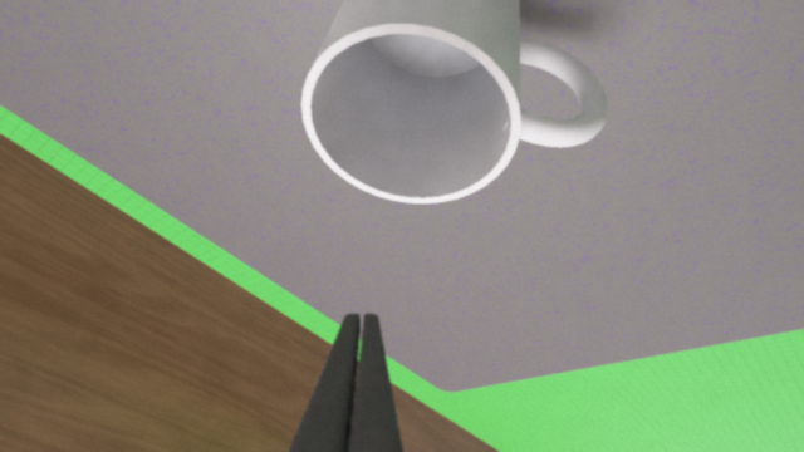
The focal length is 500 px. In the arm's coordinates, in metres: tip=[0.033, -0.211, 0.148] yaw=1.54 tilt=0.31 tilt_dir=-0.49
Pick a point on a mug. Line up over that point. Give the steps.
Mug: at (435, 96)
Where the gripper would land: (429, 21)
Error right in the image: about 0.006 m
Error up in the image: about -0.028 m
Image right, in the arm's axes = (cos(yaw), sin(yaw)) = (cos(1.54), sin(1.54)) = (0.031, 1.000)
Image up, in the arm's axes = (-sin(yaw), cos(yaw)) = (-1.000, 0.031)
Move = error right * image right + error up * image up = 0.006 * (0.031, 1.000) + (-0.028) * (-1.000, 0.031) = (0.028, 0.005) m
Target = tip + move = (0.033, -0.211) + (0.028, 0.005) = (0.061, -0.206) m
Length of the move = sqrt(0.028^2 + 0.005^2) = 0.028 m
Lined up before the move (within 0.02 m)? 0.028 >= 0.02, so no
